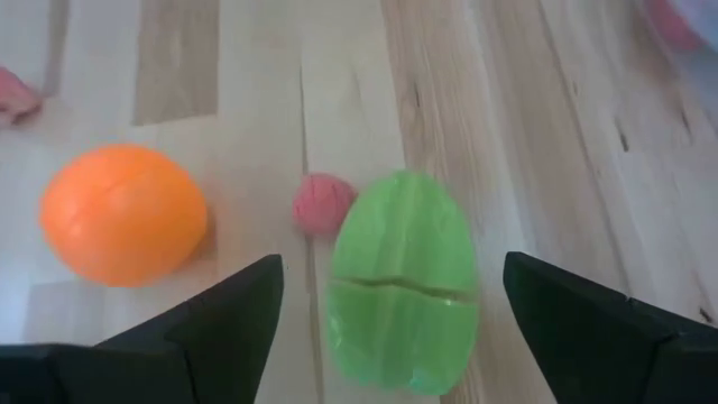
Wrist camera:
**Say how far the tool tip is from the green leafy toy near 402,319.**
1.5 centimeters.

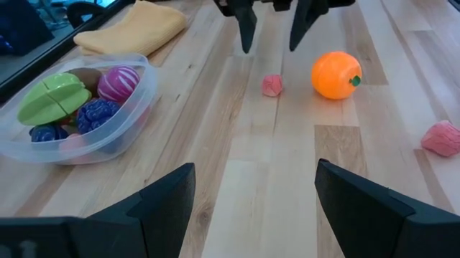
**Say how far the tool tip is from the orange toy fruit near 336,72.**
20.2 centimeters.

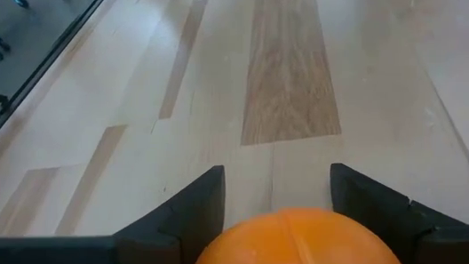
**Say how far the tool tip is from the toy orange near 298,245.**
5.1 centimeters.

